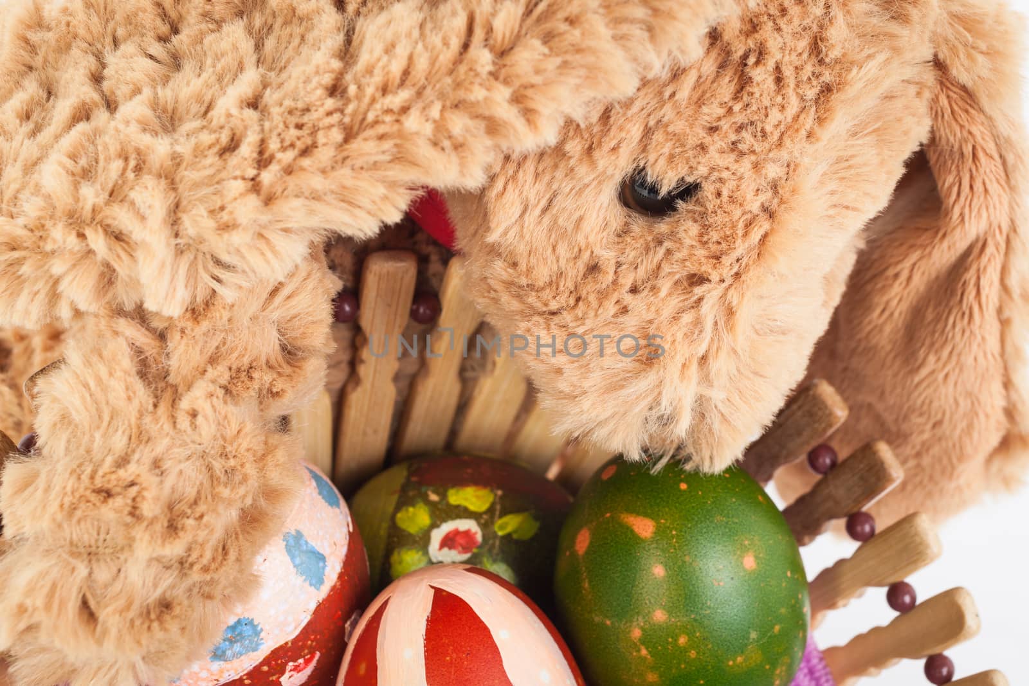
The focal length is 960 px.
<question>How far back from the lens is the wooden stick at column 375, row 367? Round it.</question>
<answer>Approx. 20 cm</answer>
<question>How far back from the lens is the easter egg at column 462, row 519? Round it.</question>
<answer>Approx. 20 cm</answer>
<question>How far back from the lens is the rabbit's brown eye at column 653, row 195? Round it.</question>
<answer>Approx. 15 cm</answer>
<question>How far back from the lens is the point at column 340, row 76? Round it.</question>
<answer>Approx. 14 cm</answer>
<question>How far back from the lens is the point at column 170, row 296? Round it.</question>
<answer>Approx. 14 cm</answer>
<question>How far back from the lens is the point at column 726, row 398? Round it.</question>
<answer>Approx. 15 cm</answer>
